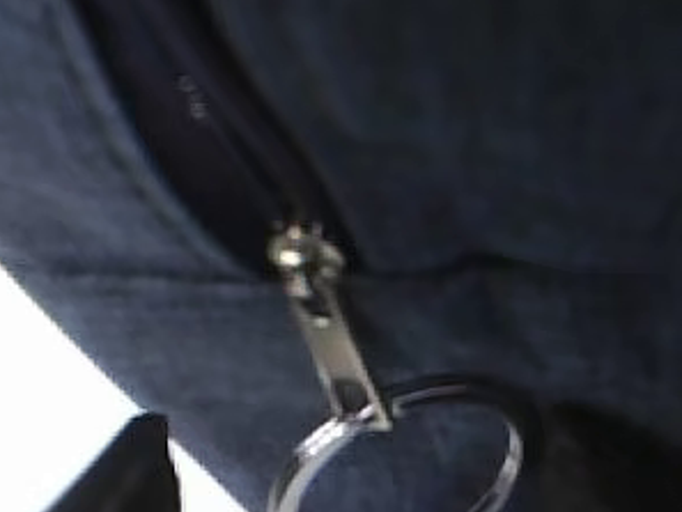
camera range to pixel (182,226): 91 mm
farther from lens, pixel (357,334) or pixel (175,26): pixel (357,334)
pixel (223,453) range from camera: 134 mm
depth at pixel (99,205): 92 mm
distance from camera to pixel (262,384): 117 mm
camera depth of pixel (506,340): 102 mm
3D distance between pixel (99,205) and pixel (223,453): 51 mm
